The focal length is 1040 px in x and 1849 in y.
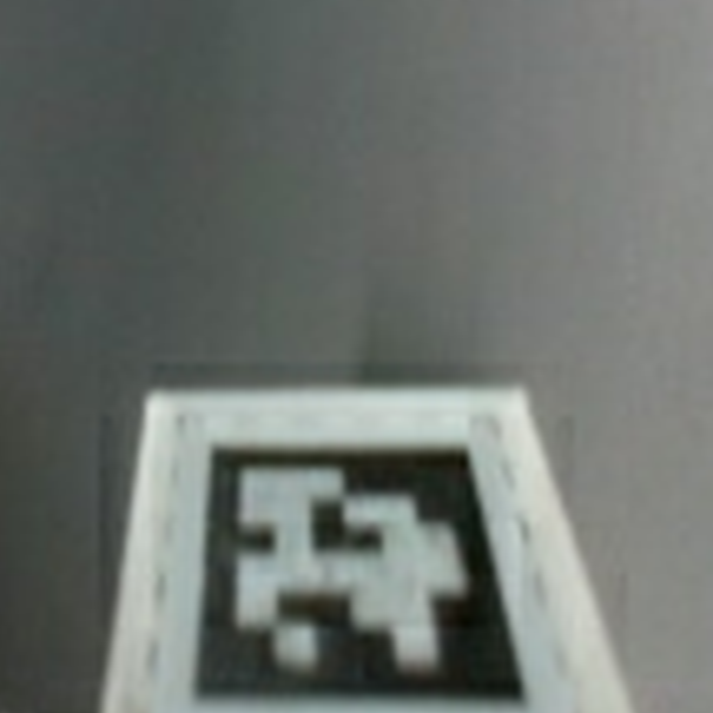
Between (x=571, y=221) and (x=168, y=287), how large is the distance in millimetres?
77

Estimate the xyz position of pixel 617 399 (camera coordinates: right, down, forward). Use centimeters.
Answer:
(5.1, 0.5, 21.1)

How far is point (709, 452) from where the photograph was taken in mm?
216

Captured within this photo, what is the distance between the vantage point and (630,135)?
7.90 inches

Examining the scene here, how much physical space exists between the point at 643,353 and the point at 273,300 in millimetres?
73

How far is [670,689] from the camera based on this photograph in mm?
225

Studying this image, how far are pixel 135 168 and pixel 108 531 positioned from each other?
0.04m

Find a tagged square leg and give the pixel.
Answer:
[353, 643]

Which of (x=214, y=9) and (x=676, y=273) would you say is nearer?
(x=214, y=9)

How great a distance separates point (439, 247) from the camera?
20.0 centimetres

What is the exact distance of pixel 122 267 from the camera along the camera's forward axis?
19.2 cm

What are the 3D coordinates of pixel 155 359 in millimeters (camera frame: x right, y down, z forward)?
(-38, 0, 196)

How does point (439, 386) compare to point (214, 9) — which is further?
point (439, 386)

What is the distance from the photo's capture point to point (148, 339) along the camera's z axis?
7.68 inches

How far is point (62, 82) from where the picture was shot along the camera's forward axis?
0.601 ft

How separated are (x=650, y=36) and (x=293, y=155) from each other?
2.65 inches

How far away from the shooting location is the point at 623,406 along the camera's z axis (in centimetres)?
21.2
